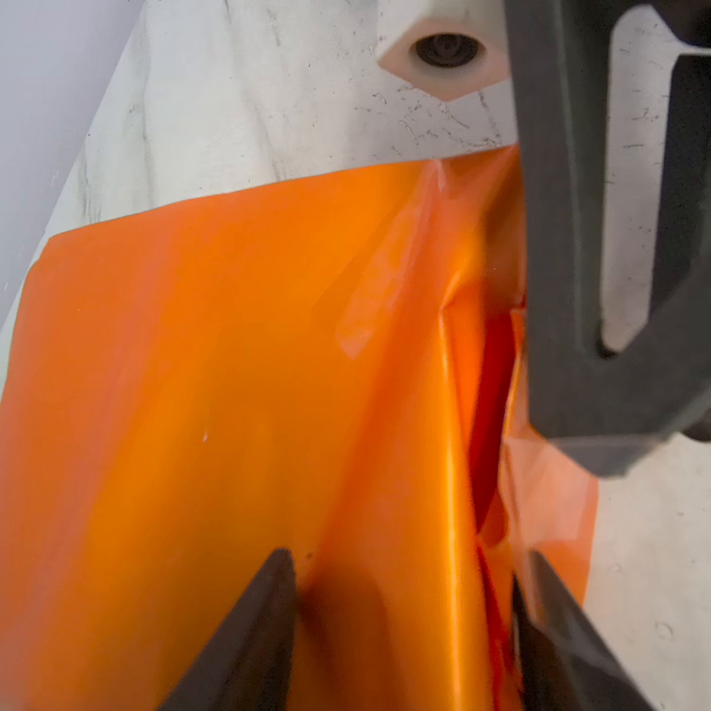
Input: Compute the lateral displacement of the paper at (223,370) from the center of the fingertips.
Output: 47 mm to the left
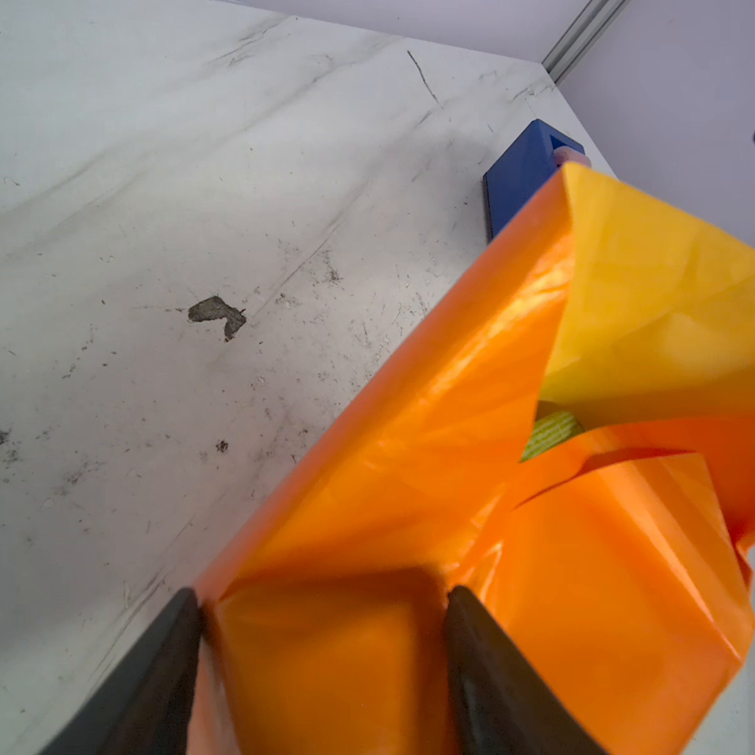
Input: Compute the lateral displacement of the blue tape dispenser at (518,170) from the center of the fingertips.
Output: 171 mm to the right
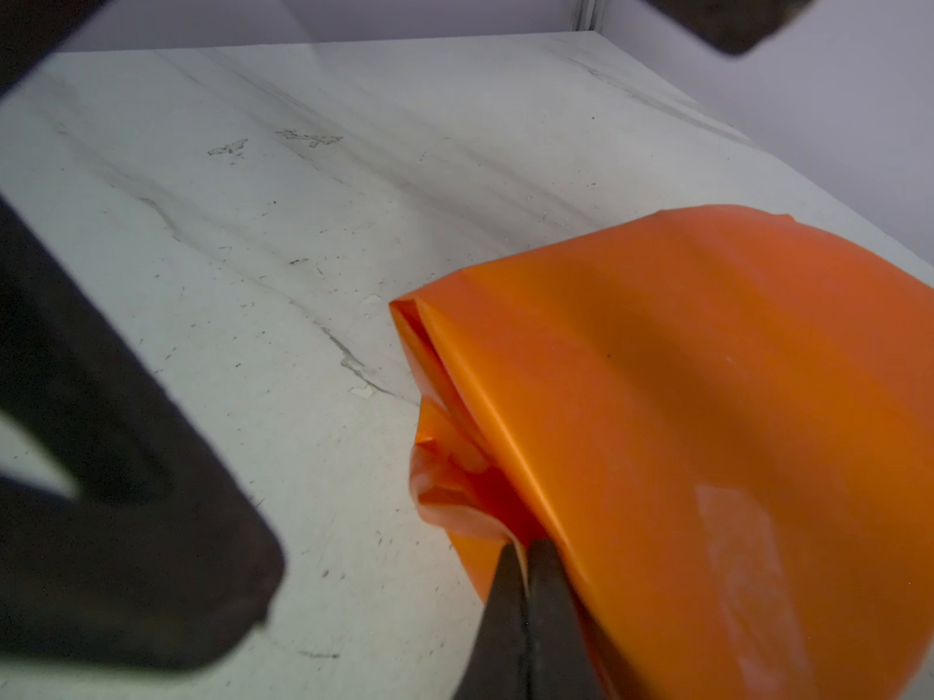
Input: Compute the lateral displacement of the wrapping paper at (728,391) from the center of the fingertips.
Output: 59 mm to the right
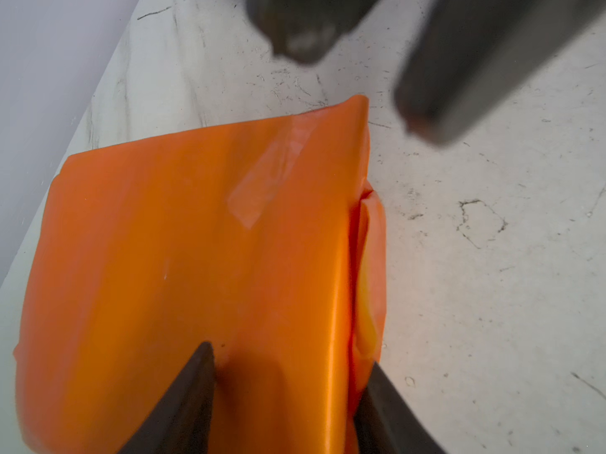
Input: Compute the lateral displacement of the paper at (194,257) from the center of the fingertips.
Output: 37 mm to the left
